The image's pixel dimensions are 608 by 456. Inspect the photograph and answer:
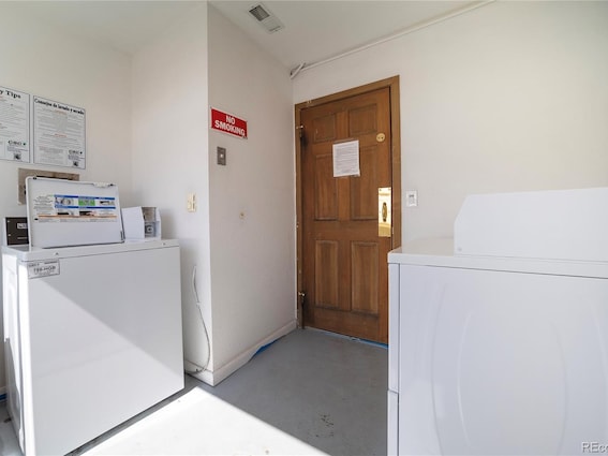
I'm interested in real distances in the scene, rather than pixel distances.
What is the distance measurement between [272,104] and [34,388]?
2273 mm

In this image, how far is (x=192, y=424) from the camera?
1.39m

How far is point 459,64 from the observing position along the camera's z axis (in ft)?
5.99

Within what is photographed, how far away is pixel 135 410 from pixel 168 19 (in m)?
2.42

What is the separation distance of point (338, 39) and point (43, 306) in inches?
96.9

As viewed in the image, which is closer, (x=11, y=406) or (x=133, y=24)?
(x=11, y=406)

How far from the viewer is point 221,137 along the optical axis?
70.6 inches

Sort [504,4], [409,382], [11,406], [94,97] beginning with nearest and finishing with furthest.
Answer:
[409,382] < [11,406] < [504,4] < [94,97]

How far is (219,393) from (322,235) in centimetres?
143

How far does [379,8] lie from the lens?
1.76 metres

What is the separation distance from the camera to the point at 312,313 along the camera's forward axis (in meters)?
2.53

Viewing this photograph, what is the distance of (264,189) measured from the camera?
2209 millimetres

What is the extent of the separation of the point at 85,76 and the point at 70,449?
2.29 m

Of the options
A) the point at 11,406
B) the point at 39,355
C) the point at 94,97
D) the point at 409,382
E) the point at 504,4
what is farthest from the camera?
the point at 94,97

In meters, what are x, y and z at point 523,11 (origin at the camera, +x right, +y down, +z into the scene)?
(1.38, -1.36, 1.63)

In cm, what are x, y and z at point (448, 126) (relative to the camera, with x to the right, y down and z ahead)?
(104, -73, 187)

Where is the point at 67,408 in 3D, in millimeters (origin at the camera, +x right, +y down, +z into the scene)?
(-1063, 810, 1197)

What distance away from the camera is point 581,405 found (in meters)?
0.62

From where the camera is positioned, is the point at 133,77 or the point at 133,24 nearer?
the point at 133,24

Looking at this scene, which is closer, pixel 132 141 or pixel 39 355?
pixel 39 355

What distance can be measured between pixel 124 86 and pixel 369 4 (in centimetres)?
196

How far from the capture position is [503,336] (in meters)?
0.70

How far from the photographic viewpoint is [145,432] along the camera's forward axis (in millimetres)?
1333
